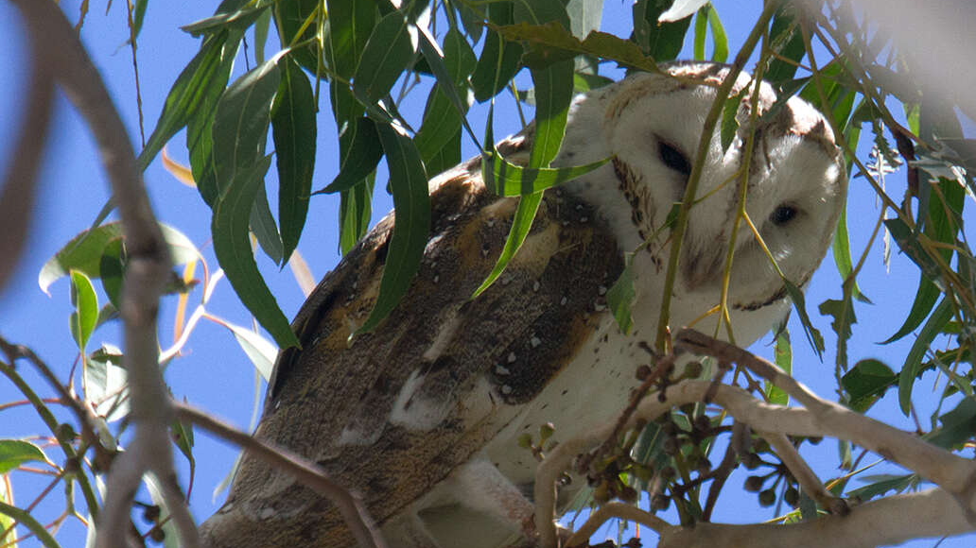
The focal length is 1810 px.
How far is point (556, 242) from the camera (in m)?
0.737
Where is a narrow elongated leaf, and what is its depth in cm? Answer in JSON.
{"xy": [543, 124], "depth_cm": 65.1}
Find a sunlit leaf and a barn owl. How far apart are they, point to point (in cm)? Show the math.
Sunlit leaf: pixel (403, 224), depth ≈ 66.7 cm
Barn owl: pixel (502, 353), depth ≈ 71.1 cm
Offset in the image plane ≈ 5.8 cm
Depth offset = 71.1 - 66.7 = 4.4 cm
Straight-line distance = √(offset in the image plane² + depth offset²) = √(5.8² + 4.4²) = 7.3 cm
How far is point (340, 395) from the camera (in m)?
0.735
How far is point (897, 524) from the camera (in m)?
0.500
